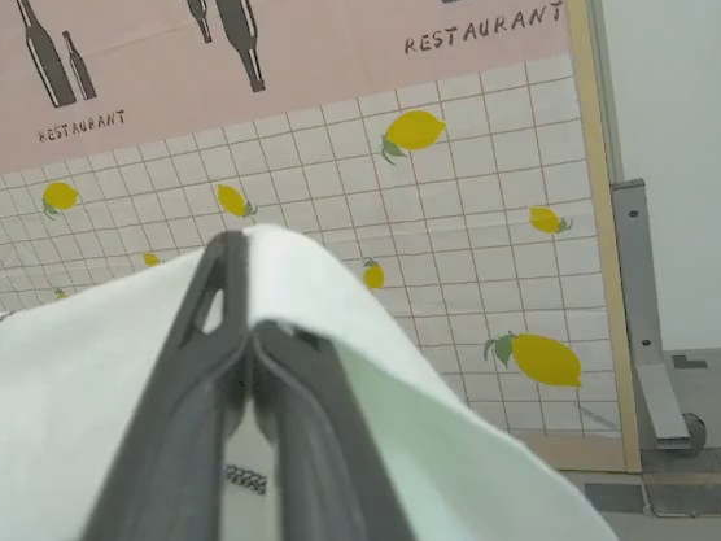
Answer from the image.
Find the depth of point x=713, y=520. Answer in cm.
Approximately 92.7 cm
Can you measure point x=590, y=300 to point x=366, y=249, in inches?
Approximately 11.1 in
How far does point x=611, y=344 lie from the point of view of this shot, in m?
Approximately 0.902 m
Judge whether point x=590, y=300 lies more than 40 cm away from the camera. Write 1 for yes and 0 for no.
1
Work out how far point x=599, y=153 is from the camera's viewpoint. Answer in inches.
Approximately 30.5 in
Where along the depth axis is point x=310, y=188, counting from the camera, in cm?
Approximately 88.1 cm
